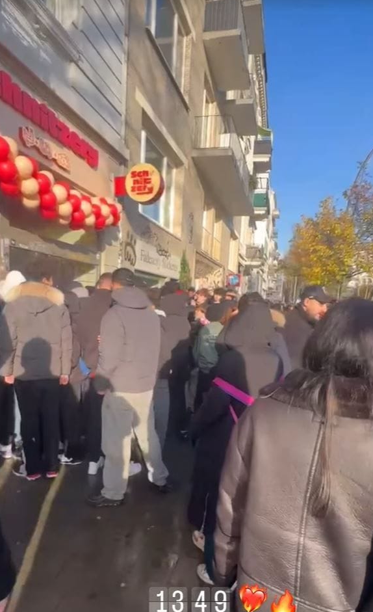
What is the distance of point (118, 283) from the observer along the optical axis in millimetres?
3120

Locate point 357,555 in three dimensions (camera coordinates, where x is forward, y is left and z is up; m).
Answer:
(1.04, -0.50, -0.73)

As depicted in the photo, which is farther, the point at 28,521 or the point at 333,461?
the point at 28,521

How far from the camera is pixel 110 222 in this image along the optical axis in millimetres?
6361

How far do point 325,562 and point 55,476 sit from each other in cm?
287

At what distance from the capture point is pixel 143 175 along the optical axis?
6.92 meters

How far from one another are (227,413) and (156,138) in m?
8.72

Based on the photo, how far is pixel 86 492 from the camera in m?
3.08

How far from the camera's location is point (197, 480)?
250 centimetres

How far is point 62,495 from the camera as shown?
3027 millimetres

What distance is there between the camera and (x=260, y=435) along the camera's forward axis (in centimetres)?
114

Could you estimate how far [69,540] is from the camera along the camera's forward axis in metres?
2.47

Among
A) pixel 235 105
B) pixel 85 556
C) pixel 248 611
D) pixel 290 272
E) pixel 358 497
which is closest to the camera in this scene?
pixel 358 497

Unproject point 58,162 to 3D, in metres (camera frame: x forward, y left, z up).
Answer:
(5.28, 1.80, 2.01)

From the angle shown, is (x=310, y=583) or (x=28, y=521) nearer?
(x=310, y=583)

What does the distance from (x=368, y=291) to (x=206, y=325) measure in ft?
31.3

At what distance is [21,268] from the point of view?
511 cm

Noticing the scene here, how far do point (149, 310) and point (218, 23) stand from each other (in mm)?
12354

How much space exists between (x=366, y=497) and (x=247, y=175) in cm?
1777

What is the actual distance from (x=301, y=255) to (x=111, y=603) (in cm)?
1620

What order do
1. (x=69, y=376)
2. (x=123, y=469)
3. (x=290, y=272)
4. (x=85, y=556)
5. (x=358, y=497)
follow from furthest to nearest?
1. (x=290, y=272)
2. (x=69, y=376)
3. (x=123, y=469)
4. (x=85, y=556)
5. (x=358, y=497)

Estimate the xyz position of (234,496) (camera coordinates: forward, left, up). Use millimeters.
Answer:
(1273, -172, -676)

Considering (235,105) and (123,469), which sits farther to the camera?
(235,105)
